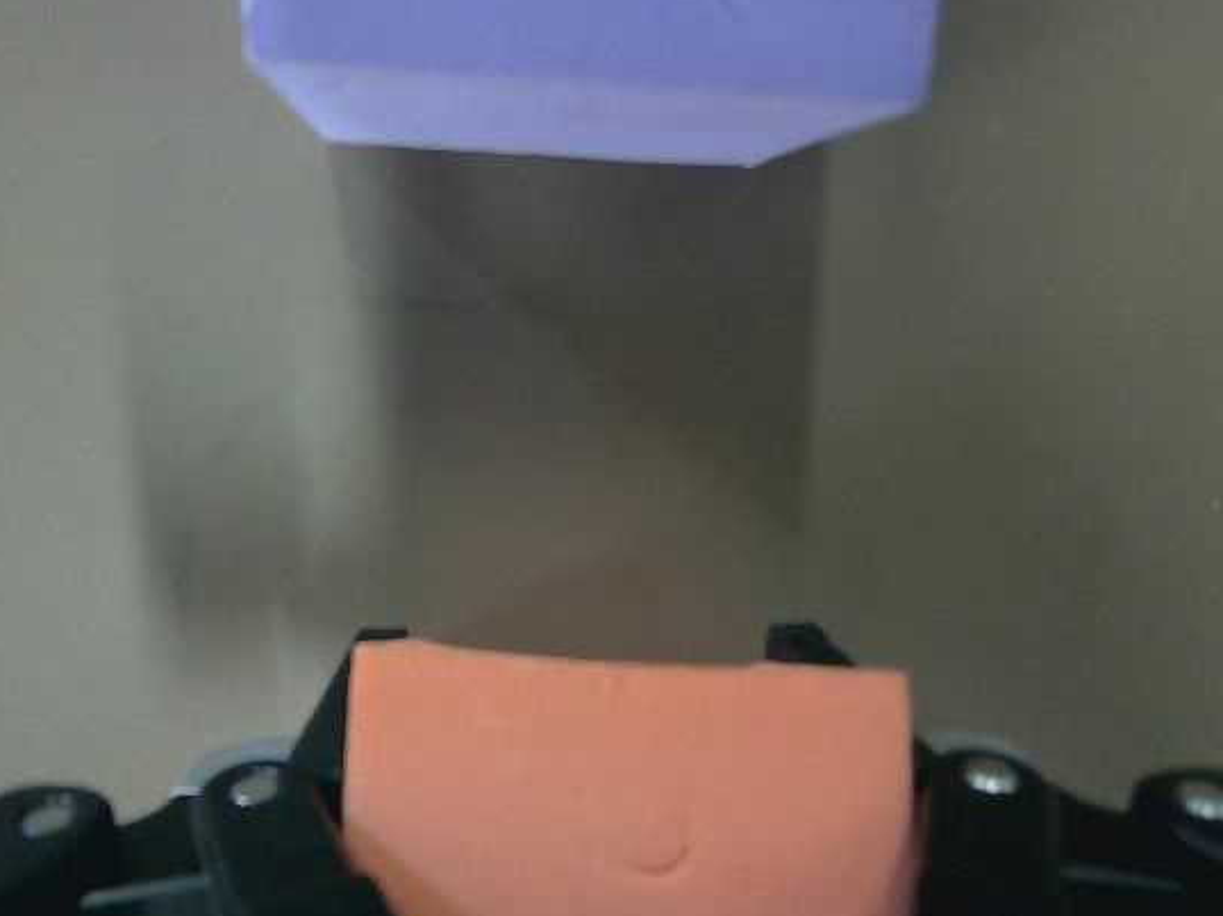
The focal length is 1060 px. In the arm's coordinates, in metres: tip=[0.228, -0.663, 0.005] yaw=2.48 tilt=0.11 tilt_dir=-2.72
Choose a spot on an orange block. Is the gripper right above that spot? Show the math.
Orange block: pixel (553, 814)
Where the gripper would land: (590, 677)
Gap right in the image ≈ -0.008 m
Gap up in the image ≈ 0.002 m
Image right, in the arm's axes = (cos(yaw), sin(yaw)) = (cos(2.48), sin(2.48)) = (-0.789, 0.614)
Image up, in the arm's axes = (-sin(yaw), cos(yaw)) = (-0.614, -0.789)
Move = gap right × image right + gap up × image up = -0.008 × (-0.789, 0.614) + 0.002 × (-0.614, -0.789) = (0.005, -0.006) m
Goal = tip + move = (0.228, -0.663) + (0.005, -0.006) = (0.233, -0.669) m
Distance to move = √(0.005² + (-0.006)²) = 0.008 m
Lined up (within 0.02 m)? 0.008 < 0.02, so yes
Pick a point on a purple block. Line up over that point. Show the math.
Purple block: pixel (628, 19)
Where the gripper would land: (590, 677)
Gap right in the image ≈ -0.001 m
Gap up in the image ≈ 0.081 m
Image right, in the arm's axes = (cos(yaw), sin(yaw)) = (cos(2.48), sin(2.48)) = (-0.789, 0.614)
Image up, in the arm's axes = (-sin(yaw), cos(yaw)) = (-0.614, -0.789)
Move = gap right × image right + gap up × image up = -0.001 × (-0.789, 0.614) + 0.081 × (-0.614, -0.789) = (-0.049, -0.065) m
Goal = tip + move = (0.228, -0.663) + (-0.049, -0.065) = (0.179, -0.728) m
Distance to move = √((-0.049)² + (-0.065)²) = 0.081 m
Lined up before moving (within 0.02 m)? 0.081 ≥ 0.02, so no
